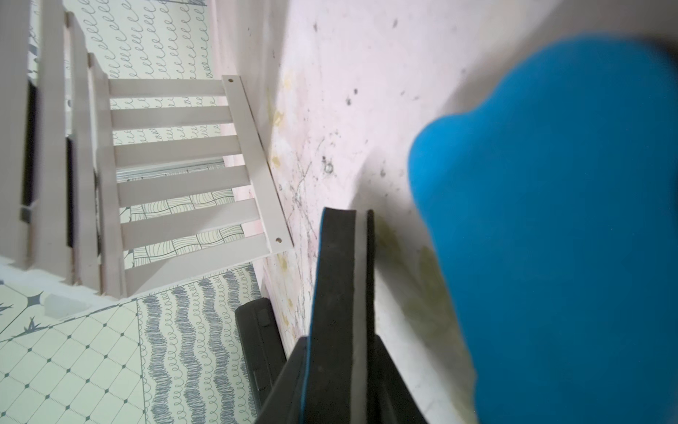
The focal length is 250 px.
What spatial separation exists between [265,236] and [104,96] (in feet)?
0.62

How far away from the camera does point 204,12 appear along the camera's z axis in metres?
0.45

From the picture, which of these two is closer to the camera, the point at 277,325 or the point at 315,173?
the point at 315,173

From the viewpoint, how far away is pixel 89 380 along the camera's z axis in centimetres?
47.0

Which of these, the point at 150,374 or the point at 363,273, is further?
the point at 150,374

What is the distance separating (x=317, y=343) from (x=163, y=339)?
63.8cm

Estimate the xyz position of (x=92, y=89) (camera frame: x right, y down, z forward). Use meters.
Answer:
(-0.212, -0.097, 0.206)

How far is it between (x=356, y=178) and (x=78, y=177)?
17.2cm

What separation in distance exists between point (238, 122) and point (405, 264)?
0.24m

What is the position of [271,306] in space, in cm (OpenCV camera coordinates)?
(-12.7, 16.6, 46.4)

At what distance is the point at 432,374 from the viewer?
0.09 meters

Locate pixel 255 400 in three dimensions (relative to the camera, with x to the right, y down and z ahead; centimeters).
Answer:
(-13.5, 28.3, 39.8)

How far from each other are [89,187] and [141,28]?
0.44m

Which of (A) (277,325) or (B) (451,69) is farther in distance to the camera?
(A) (277,325)

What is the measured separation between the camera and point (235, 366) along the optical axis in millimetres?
555

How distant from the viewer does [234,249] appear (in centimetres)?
21.9

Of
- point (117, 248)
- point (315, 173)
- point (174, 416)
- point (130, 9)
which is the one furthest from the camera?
point (174, 416)

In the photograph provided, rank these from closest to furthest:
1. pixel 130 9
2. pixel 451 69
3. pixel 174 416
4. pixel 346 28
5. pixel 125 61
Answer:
pixel 451 69 < pixel 346 28 < pixel 130 9 < pixel 125 61 < pixel 174 416

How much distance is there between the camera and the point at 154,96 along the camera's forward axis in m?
0.25

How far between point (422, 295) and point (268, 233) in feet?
0.56

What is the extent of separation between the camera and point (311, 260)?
0.20m

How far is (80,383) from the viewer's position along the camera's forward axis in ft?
1.52

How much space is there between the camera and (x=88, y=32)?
1.332 ft
